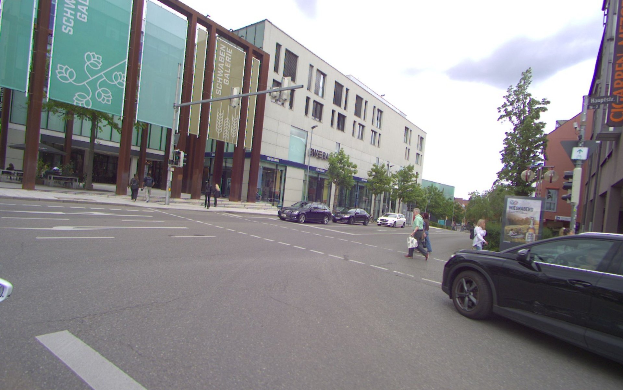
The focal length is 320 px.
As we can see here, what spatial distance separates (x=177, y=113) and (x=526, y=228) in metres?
21.4

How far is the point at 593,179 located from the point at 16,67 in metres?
33.9

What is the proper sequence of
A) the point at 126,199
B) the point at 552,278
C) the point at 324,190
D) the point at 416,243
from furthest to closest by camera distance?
the point at 324,190 > the point at 126,199 > the point at 416,243 > the point at 552,278

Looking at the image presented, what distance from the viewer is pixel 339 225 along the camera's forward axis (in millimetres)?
24074

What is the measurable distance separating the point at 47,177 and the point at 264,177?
1921 cm

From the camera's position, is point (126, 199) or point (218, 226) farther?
point (126, 199)

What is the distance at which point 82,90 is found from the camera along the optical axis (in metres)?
17.7

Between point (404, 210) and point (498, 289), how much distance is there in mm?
59419

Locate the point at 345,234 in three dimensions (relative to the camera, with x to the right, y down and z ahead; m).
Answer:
(1.69, 1.55, 16.68)

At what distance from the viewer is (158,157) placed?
38.4 meters

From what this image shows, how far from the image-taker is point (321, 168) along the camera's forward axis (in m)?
39.5

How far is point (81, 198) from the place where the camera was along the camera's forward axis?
15898 mm

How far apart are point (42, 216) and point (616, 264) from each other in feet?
43.0

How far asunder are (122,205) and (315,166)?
993 inches

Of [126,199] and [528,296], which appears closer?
[528,296]

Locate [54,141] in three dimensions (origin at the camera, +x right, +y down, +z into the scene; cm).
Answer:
(-2433, -561, 3019)

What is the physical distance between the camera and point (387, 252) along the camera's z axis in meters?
12.0

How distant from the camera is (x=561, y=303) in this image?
159 inches

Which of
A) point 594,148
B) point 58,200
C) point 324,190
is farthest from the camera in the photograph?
point 324,190

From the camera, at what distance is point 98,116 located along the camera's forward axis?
26316 mm

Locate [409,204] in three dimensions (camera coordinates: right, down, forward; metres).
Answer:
(16.58, 0.21, 55.21)

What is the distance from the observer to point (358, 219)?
90.0 feet

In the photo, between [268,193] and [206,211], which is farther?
[268,193]
